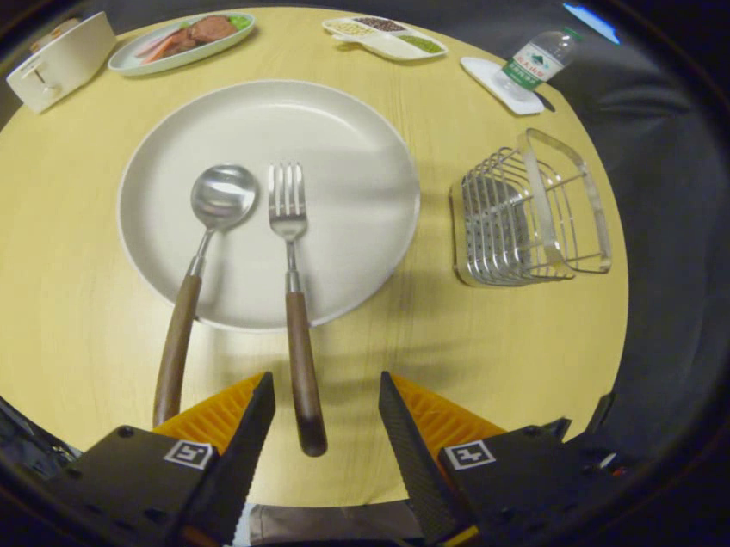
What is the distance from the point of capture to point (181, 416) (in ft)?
0.27

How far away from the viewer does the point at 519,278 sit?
6.91 inches

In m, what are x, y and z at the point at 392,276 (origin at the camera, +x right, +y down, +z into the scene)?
(0.019, 0.002, 0.192)

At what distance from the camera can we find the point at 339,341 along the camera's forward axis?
0.17m

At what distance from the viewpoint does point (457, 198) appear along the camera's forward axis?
21.1 cm

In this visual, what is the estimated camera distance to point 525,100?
31.7 cm

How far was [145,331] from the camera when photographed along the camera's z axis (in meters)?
0.14

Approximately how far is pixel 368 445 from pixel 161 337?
0.534 feet

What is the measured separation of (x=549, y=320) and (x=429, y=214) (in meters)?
0.17

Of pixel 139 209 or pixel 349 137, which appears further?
pixel 349 137

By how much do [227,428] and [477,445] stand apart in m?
0.09

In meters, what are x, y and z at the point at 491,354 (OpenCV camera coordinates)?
(0.103, 0.074, 0.202)

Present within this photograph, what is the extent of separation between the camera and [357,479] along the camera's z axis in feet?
0.50

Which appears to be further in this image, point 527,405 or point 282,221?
point 527,405

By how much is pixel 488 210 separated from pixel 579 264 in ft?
0.62

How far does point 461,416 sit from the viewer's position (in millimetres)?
99

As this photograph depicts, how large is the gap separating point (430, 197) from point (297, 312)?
0.497 feet

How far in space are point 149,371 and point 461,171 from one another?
0.31 metres

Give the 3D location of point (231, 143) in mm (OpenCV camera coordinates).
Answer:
(-96, -112, 171)

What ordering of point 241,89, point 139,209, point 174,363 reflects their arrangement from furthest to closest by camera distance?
1. point 241,89
2. point 139,209
3. point 174,363

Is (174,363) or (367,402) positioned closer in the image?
(174,363)

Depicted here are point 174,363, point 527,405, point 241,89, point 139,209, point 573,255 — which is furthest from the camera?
point 573,255

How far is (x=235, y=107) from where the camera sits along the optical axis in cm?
17.0
